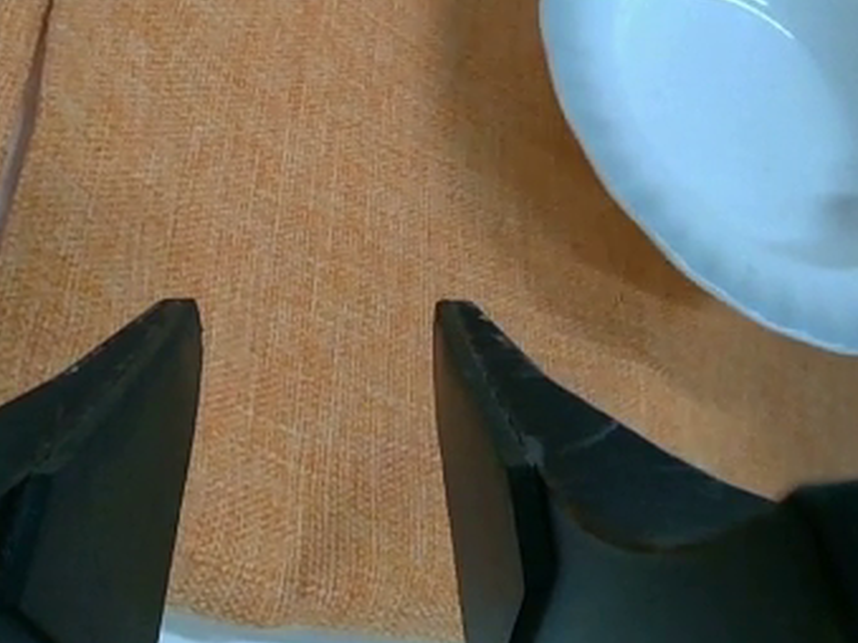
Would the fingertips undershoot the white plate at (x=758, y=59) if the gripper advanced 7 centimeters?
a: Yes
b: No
a
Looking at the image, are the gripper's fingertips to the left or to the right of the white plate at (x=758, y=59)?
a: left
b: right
a
